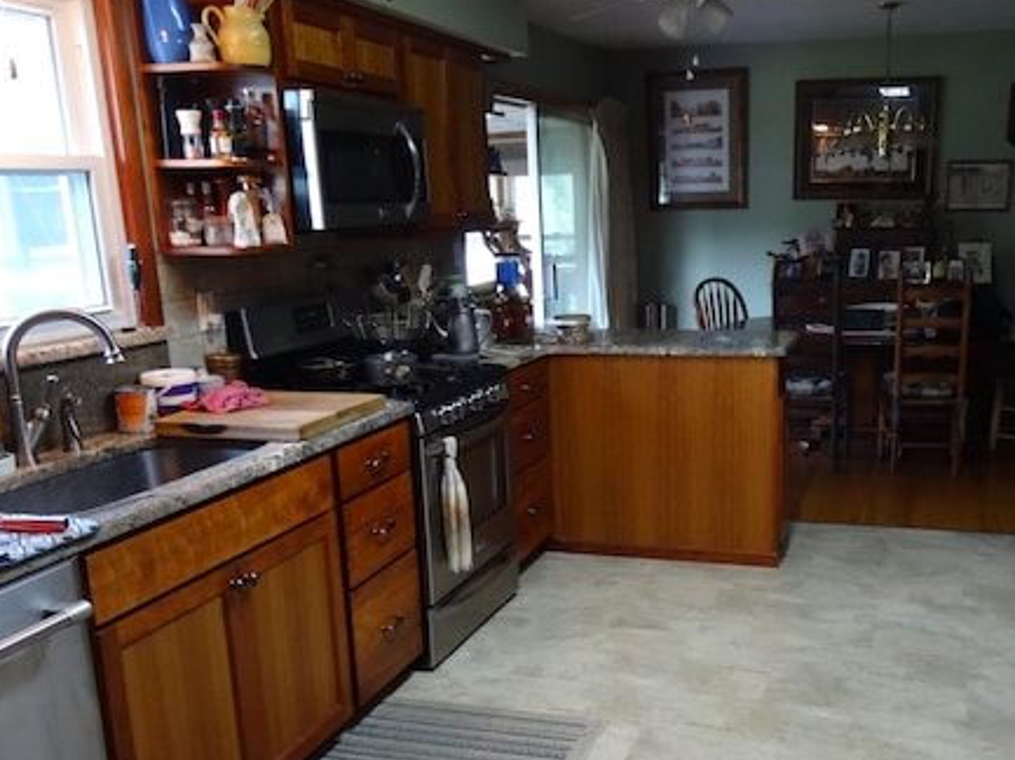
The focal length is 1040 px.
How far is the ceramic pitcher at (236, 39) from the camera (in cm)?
272.3
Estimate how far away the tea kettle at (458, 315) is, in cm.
386.5
